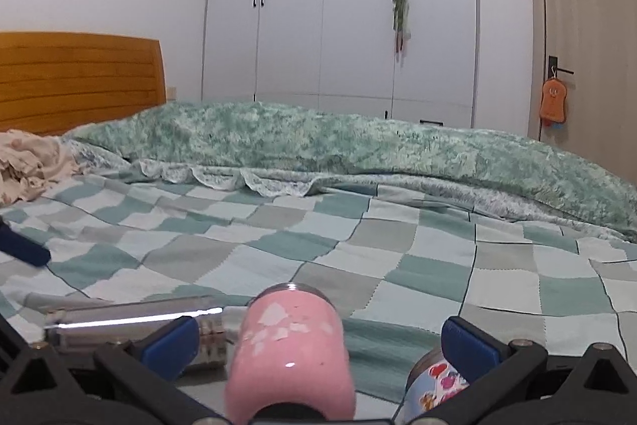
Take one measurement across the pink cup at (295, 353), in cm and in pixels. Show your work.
Actual size ≈ 7.5 cm
Edge pixels: (227, 362), (346, 348)
Apparent size = √((346 - 227)² + (362 - 348)²) = 120 px
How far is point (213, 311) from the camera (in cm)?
27.6
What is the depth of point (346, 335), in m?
0.32
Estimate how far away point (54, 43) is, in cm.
116.4
